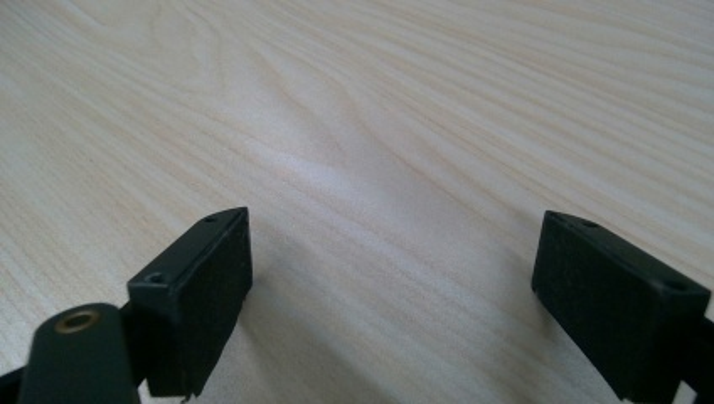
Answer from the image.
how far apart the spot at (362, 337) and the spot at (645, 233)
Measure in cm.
9.3 centimetres
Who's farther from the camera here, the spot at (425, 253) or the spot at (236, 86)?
the spot at (236, 86)
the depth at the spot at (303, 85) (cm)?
14.1 centimetres
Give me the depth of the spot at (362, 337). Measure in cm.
9.8 centimetres
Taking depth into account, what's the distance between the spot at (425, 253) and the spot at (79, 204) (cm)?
11.0 centimetres
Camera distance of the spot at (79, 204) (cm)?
11.6 centimetres
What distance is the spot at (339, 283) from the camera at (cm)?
10.5 centimetres
